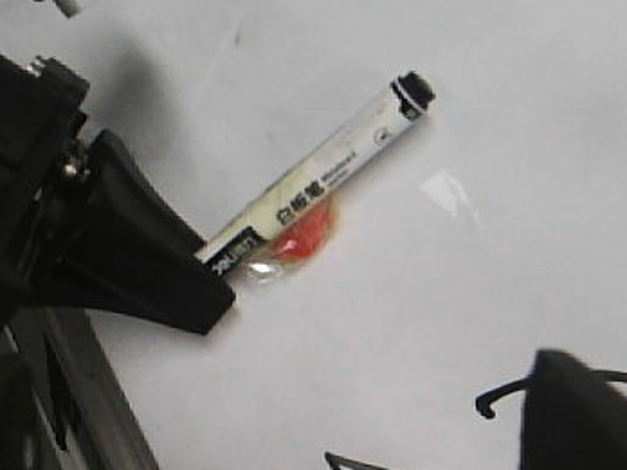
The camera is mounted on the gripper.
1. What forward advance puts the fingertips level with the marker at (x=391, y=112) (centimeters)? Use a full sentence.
The forward offset of the marker at (x=391, y=112) from the gripper's fingertips along the gripper's pointing direction is 19.6 centimeters.
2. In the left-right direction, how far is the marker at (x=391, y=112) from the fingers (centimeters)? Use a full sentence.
The left/right displacement of the marker at (x=391, y=112) relative to the tool tip is 3.6 centimeters right.
